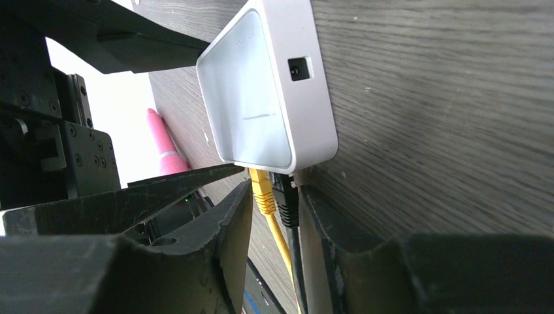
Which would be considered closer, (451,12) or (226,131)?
(451,12)

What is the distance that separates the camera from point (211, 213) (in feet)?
0.33

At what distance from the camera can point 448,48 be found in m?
0.07

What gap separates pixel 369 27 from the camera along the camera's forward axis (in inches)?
3.54

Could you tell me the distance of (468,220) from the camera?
0.08m

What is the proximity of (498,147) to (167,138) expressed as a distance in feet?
1.55

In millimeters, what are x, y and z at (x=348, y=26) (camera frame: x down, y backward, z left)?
(-46, -97, -24)

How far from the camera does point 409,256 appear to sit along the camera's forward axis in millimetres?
32

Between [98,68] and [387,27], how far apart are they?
168mm

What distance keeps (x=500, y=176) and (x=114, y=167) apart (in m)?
0.19

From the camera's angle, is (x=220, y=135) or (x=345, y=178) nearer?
(x=345, y=178)

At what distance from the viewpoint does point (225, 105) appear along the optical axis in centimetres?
16.0

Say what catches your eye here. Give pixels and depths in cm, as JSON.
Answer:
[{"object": "yellow plug", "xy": [262, 190], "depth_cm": 16.7}, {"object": "black plug", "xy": [287, 205], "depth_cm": 14.5}, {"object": "white TP-LINK switch", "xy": [261, 85], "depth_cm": 11.8}]

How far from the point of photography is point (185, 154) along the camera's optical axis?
17.07 inches

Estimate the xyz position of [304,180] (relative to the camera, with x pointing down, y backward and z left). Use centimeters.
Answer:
(1.2, -15.2, -1.4)

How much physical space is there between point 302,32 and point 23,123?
128mm

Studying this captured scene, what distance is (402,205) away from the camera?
99 millimetres

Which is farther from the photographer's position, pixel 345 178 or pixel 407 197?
pixel 345 178
